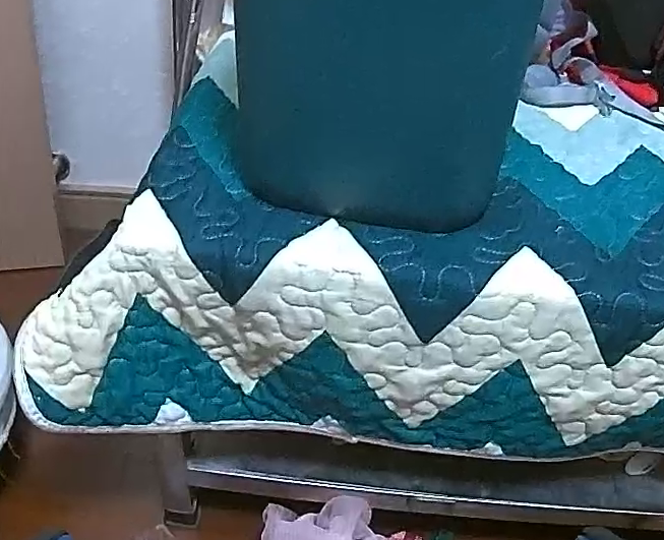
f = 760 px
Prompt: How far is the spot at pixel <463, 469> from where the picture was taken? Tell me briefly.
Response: Around 28.2in.

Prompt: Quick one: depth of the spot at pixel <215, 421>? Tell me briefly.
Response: Its depth is about 24.5in.

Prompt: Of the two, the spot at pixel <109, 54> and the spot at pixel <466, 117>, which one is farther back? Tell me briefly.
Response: The spot at pixel <109, 54> is further away.

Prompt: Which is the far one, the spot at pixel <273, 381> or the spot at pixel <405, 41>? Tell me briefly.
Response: The spot at pixel <273, 381> is further away.

